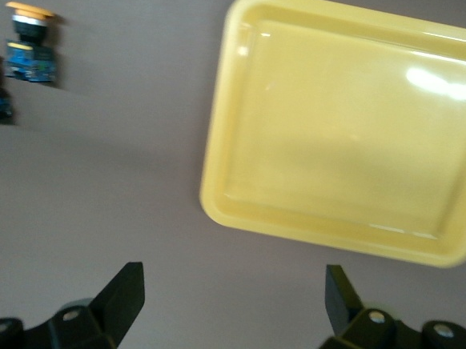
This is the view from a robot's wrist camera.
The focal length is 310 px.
> Can you confirm the yellow tray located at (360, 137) lies to the right of the end effector?
Yes.
> For the tool to point directly at the yellow tray, does it move up or down in the camera picture?
up
> What's the along-axis gap between the gripper tips and the yellow tray, in cm?
21.2
